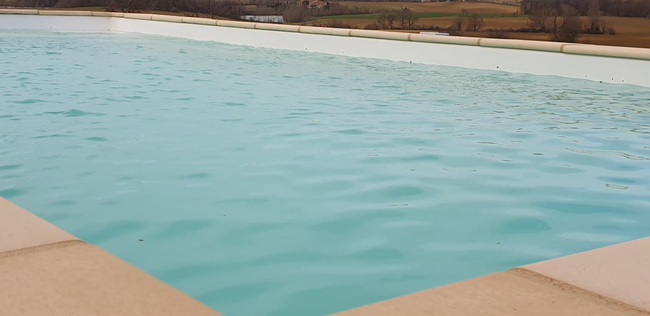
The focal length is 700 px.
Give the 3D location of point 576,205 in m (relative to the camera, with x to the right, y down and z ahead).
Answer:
(1.04, 0.20, 3.09)

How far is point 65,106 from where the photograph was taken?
4.98 m

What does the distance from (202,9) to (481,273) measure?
13736 mm

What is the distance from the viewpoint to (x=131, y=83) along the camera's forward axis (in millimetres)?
6239

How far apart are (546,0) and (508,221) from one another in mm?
9797

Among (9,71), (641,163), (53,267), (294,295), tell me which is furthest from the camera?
(9,71)

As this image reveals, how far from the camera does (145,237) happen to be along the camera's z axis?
2.46m

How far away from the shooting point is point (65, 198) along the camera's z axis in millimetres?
2831

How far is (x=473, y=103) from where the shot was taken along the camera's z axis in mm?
5666

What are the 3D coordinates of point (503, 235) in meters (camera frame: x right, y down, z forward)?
(0.65, 0.28, 2.67)

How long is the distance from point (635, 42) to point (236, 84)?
16.0 feet

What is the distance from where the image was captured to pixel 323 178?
3.26 meters

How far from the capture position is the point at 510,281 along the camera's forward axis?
1270 mm

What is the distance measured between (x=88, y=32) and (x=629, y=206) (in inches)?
464

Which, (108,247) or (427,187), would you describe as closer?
(108,247)

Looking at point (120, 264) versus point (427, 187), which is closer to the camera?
point (120, 264)

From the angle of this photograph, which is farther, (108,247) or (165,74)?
(165,74)

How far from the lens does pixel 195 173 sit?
3.29 metres

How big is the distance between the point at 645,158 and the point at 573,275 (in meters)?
2.96

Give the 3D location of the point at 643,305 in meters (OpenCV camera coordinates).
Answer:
(0.49, 0.23, 1.17)

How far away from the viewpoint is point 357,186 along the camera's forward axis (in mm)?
3170

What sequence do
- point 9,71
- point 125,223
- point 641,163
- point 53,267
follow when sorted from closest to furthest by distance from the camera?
point 53,267 → point 125,223 → point 641,163 → point 9,71

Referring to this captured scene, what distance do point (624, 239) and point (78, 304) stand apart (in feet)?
7.37
